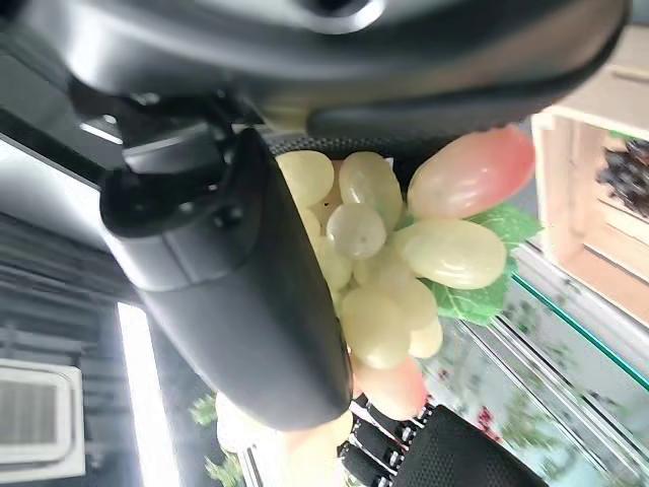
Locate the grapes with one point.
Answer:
(402, 266)

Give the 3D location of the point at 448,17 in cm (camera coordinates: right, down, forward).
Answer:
(1.8, -3.4, 4.4)

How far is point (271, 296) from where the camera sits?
2.51 inches

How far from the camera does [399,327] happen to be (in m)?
0.10

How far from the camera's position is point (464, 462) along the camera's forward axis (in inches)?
8.69

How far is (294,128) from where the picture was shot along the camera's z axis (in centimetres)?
6.4

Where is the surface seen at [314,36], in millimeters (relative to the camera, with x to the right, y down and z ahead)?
(-1, -30, 44)

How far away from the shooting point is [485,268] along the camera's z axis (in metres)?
0.10

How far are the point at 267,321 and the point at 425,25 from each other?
0.06m

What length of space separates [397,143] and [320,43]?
0.201 ft

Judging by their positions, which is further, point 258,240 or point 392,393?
point 392,393

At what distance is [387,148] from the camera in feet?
0.34

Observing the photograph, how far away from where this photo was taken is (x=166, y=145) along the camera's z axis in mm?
53

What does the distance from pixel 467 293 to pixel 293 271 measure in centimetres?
7.0

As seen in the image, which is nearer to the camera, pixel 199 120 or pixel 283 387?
pixel 199 120

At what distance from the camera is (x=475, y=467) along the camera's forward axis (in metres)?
0.21

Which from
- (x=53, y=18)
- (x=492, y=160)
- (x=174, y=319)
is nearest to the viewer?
(x=53, y=18)
